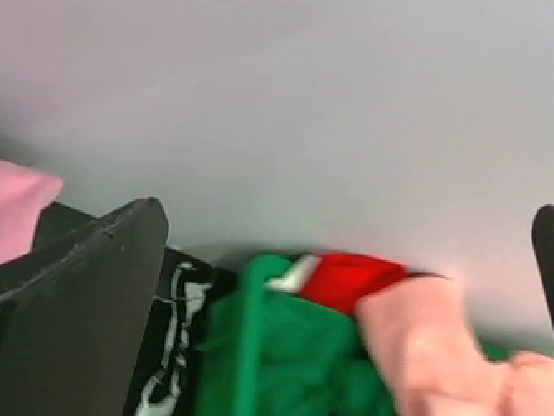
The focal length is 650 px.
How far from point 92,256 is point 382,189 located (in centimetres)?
23.1

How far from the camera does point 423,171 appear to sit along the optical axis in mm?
311

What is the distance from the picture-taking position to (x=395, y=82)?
0.828 ft

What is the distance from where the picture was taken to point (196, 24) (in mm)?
237

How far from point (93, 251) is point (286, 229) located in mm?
267

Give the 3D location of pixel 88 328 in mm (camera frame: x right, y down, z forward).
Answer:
(-31, 20, 116)

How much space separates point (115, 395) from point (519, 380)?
15.47 inches

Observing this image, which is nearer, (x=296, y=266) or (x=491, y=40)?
(x=491, y=40)

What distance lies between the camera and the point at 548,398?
45.1cm

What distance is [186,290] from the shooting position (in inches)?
16.49

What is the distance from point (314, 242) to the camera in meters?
0.394

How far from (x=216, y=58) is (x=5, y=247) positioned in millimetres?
118

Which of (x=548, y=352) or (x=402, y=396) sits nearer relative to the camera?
(x=402, y=396)

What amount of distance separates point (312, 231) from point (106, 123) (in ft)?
0.444

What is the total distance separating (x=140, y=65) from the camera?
263 mm

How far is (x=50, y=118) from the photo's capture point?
30.3 centimetres

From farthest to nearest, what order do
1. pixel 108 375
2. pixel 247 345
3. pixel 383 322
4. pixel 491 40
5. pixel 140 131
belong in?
1. pixel 383 322
2. pixel 247 345
3. pixel 140 131
4. pixel 491 40
5. pixel 108 375

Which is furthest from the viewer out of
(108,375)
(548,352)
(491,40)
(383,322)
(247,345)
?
(548,352)

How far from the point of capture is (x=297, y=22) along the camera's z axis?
0.753ft

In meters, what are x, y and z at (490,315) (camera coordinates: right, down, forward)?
(0.160, 0.081, 0.479)

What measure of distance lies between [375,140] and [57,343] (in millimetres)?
207

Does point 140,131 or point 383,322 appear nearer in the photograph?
point 140,131

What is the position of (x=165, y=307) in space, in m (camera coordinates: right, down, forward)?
(-0.065, 0.058, 0.405)
